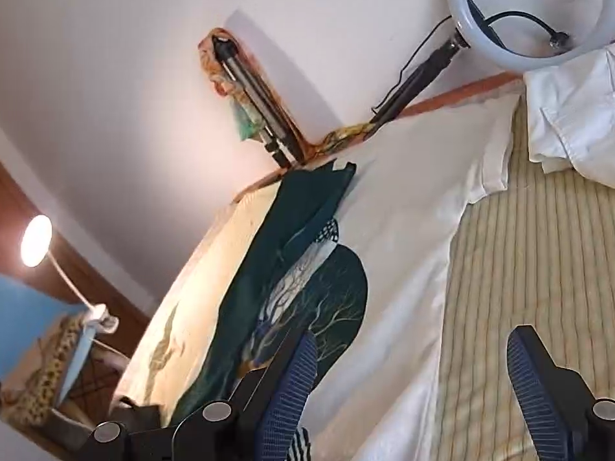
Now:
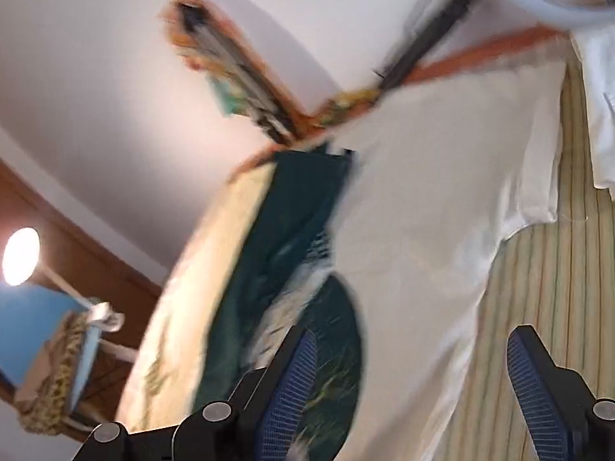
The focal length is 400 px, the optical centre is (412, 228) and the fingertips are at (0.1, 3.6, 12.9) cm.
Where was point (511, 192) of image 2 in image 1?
[476, 173]
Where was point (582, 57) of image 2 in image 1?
[528, 87]
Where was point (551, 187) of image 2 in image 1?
[503, 168]
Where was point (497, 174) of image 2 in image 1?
[466, 165]
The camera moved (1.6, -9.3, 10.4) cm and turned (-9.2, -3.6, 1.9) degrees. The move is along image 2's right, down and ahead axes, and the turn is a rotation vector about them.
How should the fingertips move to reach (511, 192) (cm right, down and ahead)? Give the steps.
Same point in image 1: (476, 173)
Lens distortion: small
Without the rotation = (476, 173) rotated by (9.2, 3.6, -1.9) degrees = (502, 102)
Disparity in y = 102 - 192 = -90 px
Pixels from centre = 102 - 228 = -126 px
Depth = (focal length · move down - pixels from centre · move ahead) / disparity = (400 · (-9.3) - (-126) · 10.4) / (-90) = (-3720 - (-1310.4)) / (-90) = -2409.6 / (-90) = 26.8 cm
Right of the camera ≈ 6.8 cm
Down from the camera ≈ -2.5 cm
Offset = (right, down, depth) - fingertips = (6.8, -2.5, 26.8) - (0.1, 3.6, 12.9) = (6.7, -6.1, 13.9) cm
Between the fingers? no
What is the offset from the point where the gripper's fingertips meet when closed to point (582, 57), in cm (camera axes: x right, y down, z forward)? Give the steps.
Same point in image 1: (528, 87)
Lens distortion: too large to triangulate
Depth by eye ≈ 26.5 cm
Right of the camera ≈ 13.0 cm
Down from the camera ≈ -13.1 cm
Offset = (right, down, depth) - fingertips = (13.0, -13.1, 26.5) - (0.1, 3.6, 12.9) = (12.9, -16.7, 13.6) cm
Between the fingers? no
